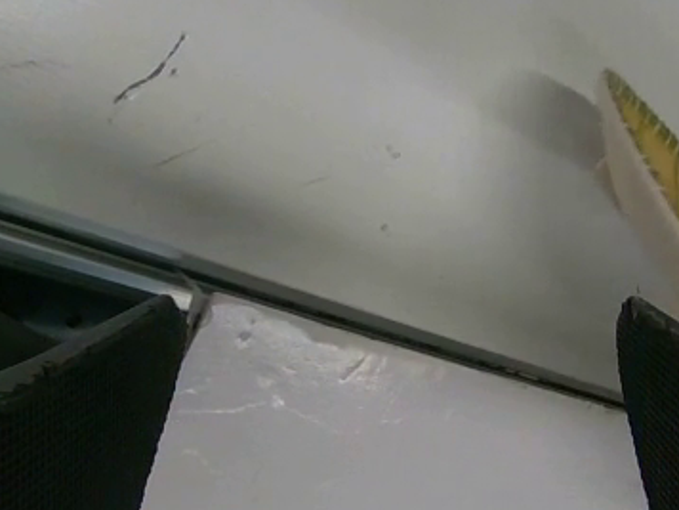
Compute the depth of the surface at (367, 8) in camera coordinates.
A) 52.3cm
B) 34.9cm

B

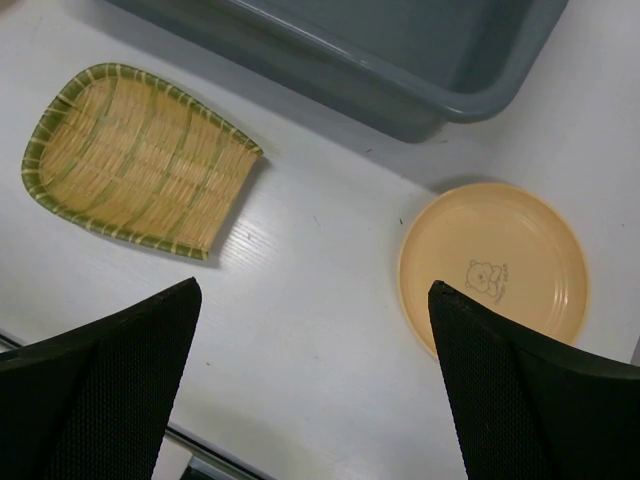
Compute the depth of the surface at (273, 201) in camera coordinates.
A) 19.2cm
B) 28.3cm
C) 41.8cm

C

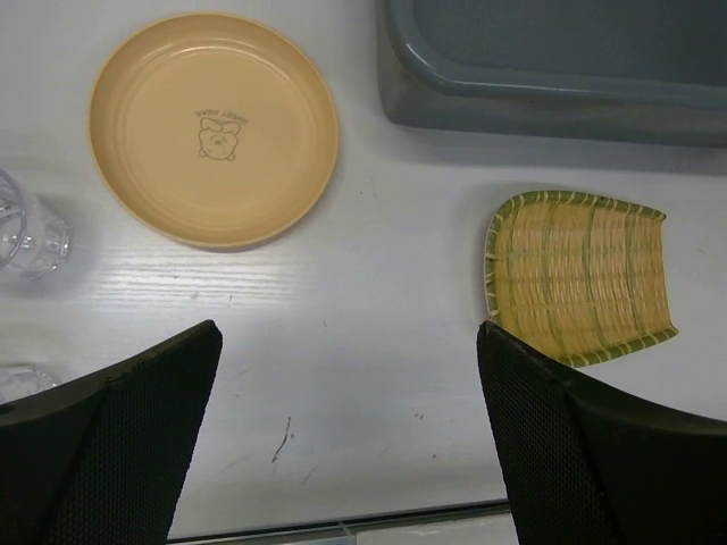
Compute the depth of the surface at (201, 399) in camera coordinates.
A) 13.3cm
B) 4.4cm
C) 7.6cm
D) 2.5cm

A

